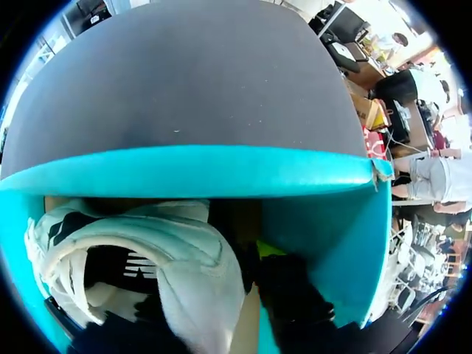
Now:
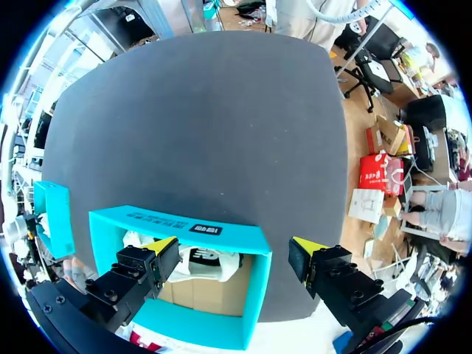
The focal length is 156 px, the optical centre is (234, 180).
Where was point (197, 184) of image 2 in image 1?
[132, 124]
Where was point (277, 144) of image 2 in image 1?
[261, 63]
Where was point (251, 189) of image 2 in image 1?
[231, 117]
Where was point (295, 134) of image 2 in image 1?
[282, 58]
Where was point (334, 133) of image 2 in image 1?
[326, 67]
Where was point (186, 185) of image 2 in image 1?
[114, 131]
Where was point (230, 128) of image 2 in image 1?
[190, 50]
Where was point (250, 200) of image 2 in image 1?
[233, 138]
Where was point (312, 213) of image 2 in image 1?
hidden
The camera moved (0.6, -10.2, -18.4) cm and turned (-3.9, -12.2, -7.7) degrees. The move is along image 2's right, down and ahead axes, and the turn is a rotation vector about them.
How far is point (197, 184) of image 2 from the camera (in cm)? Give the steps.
Match in image 1: (132, 124)
Lens distortion: too large to triangulate
Depth ~ 35.4 cm
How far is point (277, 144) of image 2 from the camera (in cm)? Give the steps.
Match in image 1: (261, 63)
Lens distortion: too large to triangulate
Depth ~ 35.1 cm
